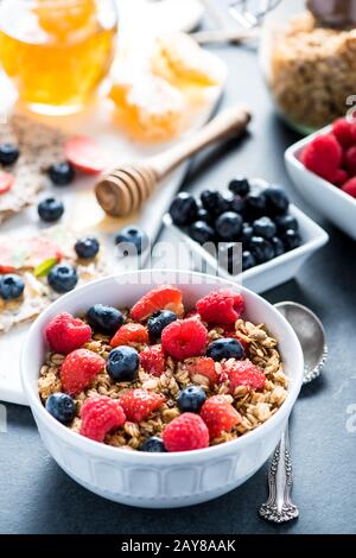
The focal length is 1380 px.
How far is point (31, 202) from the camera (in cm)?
86.6
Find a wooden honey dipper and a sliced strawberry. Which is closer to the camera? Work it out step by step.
Wooden honey dipper: at (157, 167), depth ≈ 87.1 cm
Sliced strawberry: at (158, 303), depth ≈ 72.1 cm
Comparison: 72.1 < 87.1
Answer: sliced strawberry
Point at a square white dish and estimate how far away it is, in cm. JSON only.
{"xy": [271, 267], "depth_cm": 79.0}
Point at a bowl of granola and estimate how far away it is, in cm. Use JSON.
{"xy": [161, 386], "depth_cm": 68.0}
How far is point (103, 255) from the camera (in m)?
0.832
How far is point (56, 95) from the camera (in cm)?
93.7
